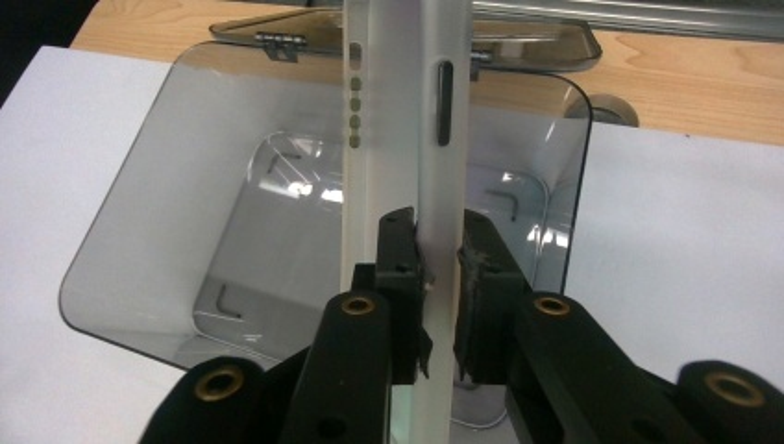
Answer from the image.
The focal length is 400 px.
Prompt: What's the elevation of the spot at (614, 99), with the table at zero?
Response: About 0 mm.

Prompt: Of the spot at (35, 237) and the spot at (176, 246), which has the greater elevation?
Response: The spot at (176, 246).

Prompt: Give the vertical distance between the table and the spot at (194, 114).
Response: About 81 mm.

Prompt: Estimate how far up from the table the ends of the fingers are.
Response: About 157 mm.

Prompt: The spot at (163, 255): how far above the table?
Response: About 48 mm.

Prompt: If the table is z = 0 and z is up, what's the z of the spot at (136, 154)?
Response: About 102 mm.

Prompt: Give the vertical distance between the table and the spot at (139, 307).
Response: About 53 mm.

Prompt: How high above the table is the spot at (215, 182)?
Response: About 34 mm.

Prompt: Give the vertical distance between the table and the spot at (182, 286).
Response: About 20 mm.

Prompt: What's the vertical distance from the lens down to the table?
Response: About 263 mm.

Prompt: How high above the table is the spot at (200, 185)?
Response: About 46 mm.

